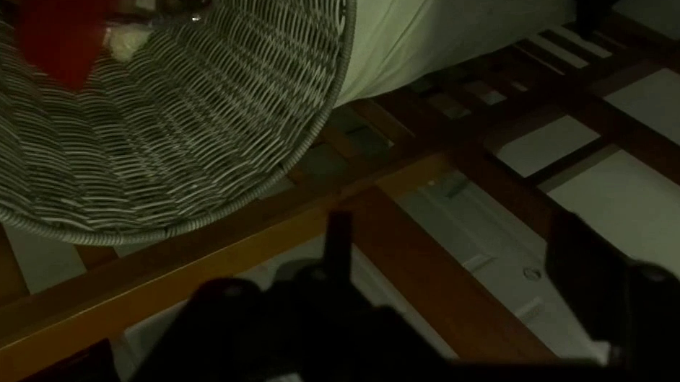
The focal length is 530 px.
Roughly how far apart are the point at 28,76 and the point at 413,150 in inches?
21.61

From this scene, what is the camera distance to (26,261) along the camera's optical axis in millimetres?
621

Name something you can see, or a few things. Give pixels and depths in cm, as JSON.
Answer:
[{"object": "basket", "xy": [211, 130], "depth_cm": 45.0}]

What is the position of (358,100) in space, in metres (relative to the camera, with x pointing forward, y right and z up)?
(0.914, 0.032, 0.157)

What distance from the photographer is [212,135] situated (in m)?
0.447

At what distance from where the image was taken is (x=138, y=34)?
480 millimetres

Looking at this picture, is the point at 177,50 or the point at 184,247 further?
the point at 184,247

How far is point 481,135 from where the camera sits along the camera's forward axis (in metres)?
0.899

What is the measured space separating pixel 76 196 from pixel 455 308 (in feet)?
1.510

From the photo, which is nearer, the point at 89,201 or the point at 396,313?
the point at 396,313

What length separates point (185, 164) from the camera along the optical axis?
42.9 centimetres

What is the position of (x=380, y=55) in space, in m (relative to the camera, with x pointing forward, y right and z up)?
(0.793, 0.062, 0.204)

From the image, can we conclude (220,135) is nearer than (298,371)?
No

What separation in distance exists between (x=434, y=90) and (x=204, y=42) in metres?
0.628

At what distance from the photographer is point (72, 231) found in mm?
339

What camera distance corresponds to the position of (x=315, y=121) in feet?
1.339

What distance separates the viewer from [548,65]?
1118mm

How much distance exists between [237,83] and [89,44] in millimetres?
120
